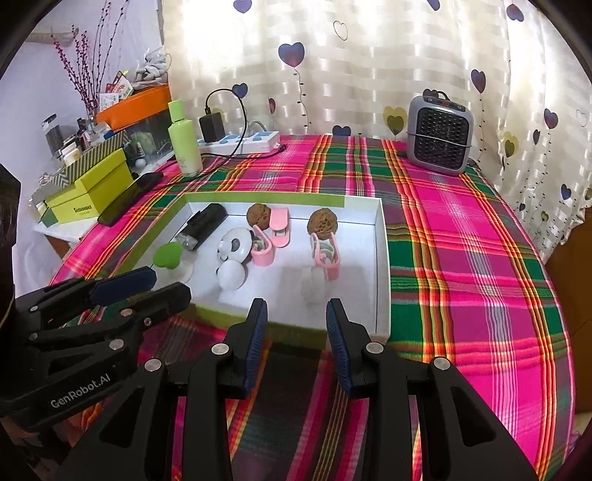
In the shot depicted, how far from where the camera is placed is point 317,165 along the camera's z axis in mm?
366

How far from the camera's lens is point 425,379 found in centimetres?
5.9

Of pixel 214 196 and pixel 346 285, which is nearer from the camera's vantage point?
pixel 346 285

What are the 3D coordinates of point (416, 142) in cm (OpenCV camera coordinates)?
(20.6, -17.8, 31.3)

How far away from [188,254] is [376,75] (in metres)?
0.53

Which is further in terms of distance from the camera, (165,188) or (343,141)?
(343,141)

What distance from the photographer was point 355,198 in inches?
8.72

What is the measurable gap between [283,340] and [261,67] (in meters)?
0.59

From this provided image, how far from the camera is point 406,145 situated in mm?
339

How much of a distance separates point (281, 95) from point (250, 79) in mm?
102

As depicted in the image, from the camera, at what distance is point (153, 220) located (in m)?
0.30

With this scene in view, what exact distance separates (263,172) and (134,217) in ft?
0.77

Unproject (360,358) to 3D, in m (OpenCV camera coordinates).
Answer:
(0.023, 0.039, 0.071)

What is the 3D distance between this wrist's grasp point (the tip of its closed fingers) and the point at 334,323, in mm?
39

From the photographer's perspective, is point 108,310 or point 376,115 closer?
point 108,310

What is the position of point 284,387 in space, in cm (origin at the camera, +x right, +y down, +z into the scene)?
(-0.7, 9.4, 13.2)

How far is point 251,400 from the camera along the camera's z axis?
0.416 ft

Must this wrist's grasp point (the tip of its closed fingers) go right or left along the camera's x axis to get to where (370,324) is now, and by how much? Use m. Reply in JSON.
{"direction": "right", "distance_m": 0.057}

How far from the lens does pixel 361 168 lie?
0.35 m

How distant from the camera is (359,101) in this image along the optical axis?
1.452ft

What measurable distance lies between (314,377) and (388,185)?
0.27 meters

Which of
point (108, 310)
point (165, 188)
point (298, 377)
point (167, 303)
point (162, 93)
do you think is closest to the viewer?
point (167, 303)

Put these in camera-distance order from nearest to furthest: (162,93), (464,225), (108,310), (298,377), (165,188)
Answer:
(298,377), (108,310), (464,225), (165,188), (162,93)

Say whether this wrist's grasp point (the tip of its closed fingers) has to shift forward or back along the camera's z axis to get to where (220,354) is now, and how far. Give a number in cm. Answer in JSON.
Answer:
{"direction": "back", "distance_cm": 5.5}

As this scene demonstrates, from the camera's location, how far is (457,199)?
0.884 ft

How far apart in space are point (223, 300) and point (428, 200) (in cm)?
28.3

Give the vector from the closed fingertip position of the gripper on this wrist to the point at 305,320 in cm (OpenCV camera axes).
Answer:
(0.7, 1.9, 4.0)
